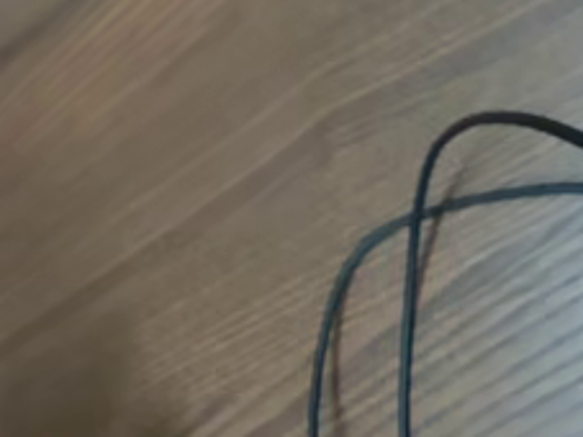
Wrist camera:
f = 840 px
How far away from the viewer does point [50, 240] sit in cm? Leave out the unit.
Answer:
52.3
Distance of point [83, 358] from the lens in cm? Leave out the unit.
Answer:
50.2
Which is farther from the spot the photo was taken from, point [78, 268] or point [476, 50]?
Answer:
point [78, 268]
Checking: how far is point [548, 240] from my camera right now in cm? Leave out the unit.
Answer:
35.3
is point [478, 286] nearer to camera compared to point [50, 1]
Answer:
yes
